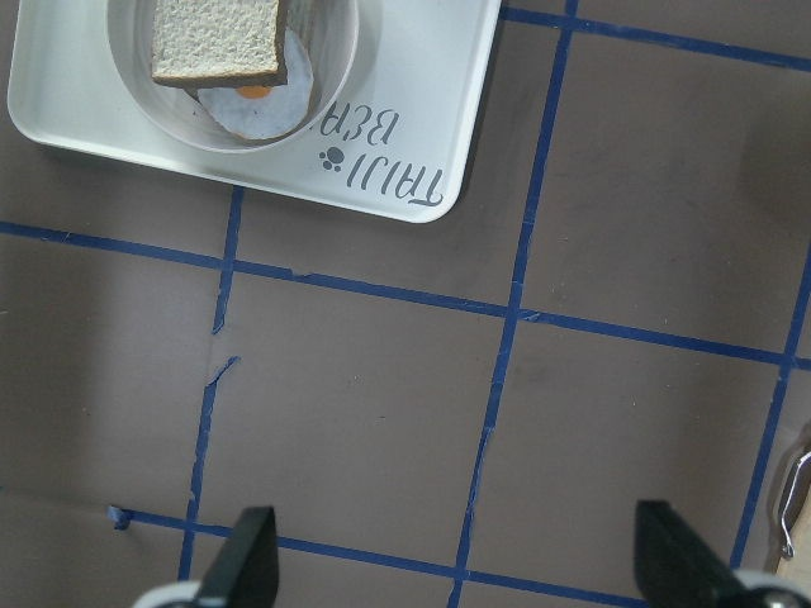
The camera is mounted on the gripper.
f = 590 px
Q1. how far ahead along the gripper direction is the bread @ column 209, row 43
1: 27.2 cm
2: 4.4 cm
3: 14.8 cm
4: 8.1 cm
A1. 1

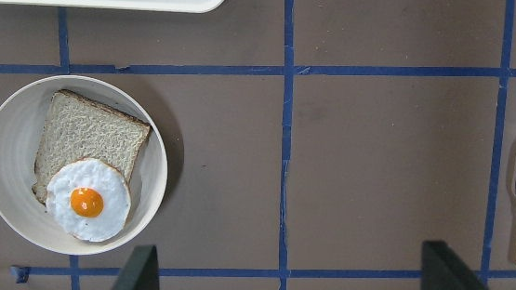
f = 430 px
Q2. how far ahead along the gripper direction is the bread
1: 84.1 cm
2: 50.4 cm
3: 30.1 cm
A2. 3

